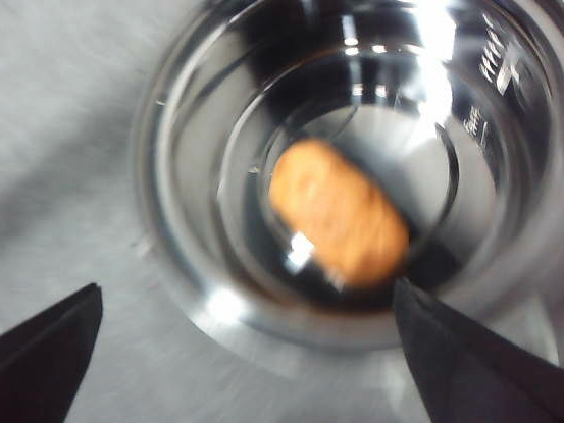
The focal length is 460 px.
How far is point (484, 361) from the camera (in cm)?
8.5
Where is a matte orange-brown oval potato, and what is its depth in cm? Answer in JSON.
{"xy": [319, 193], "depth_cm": 26.3}
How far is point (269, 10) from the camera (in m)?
0.287
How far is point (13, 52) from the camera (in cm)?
52.6
